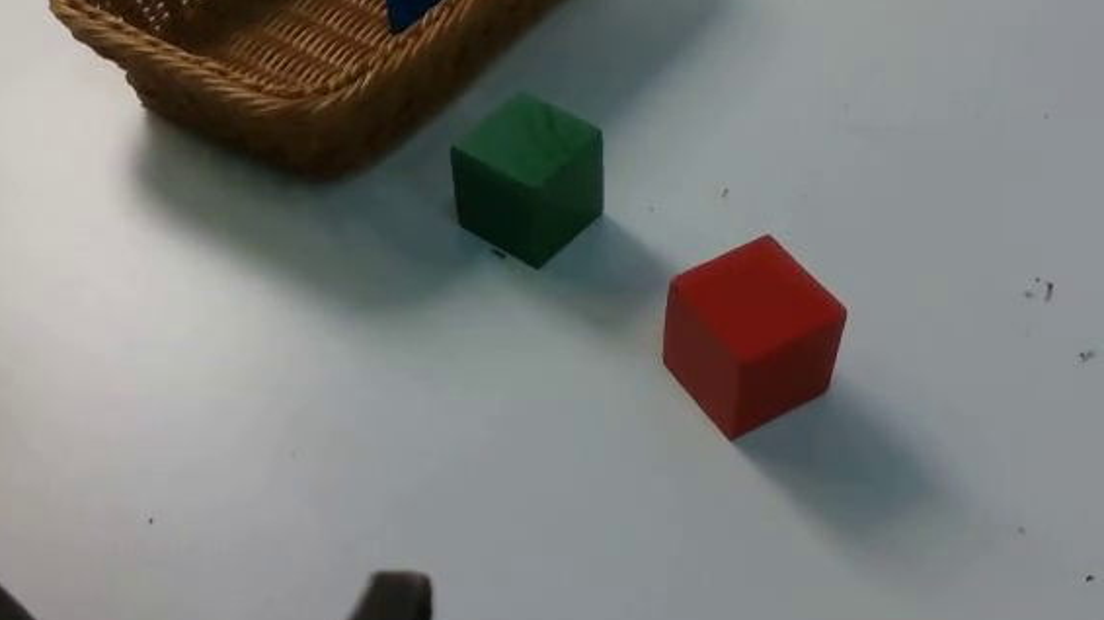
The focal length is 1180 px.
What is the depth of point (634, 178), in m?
0.58
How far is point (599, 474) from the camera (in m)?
0.47
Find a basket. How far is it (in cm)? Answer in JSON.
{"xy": [235, 4], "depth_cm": 67.3}
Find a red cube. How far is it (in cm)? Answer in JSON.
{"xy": [755, 326], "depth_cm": 44.5}
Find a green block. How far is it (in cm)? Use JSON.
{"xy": [529, 188], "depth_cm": 50.4}
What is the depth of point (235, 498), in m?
0.47
